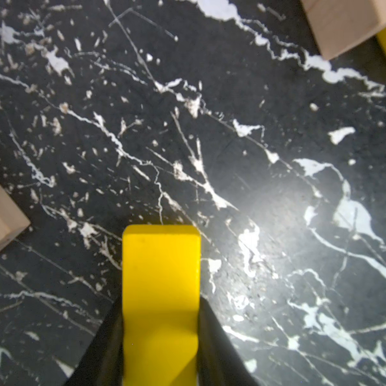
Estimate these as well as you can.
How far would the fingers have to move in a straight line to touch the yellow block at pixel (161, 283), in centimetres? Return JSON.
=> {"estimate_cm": 2.5}
